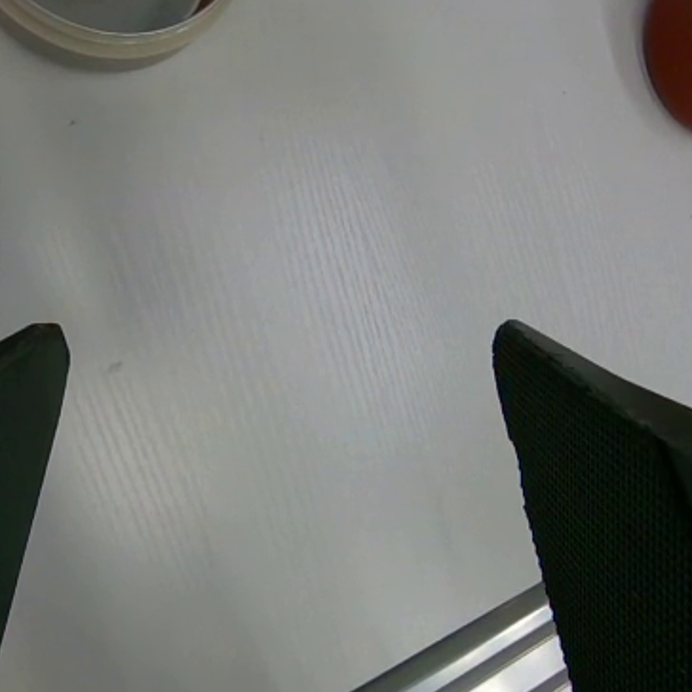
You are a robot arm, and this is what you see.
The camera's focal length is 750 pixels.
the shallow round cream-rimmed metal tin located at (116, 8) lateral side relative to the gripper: left
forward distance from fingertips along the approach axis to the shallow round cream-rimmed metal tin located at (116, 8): 8.0 inches
